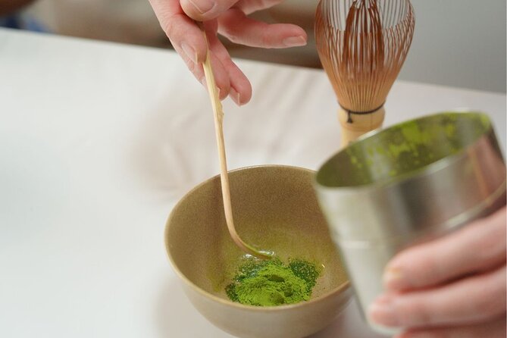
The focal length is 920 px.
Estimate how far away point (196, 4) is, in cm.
61.4
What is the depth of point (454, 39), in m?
0.823
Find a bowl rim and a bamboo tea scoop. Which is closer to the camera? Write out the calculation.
Bowl rim: pixel (226, 301), depth ≈ 50.4 cm
Bamboo tea scoop: pixel (223, 157), depth ≈ 59.4 cm
Depths: 50.4 < 59.4
Answer: bowl rim
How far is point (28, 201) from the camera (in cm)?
67.3
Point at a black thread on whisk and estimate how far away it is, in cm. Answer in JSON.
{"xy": [358, 112], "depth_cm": 65.9}
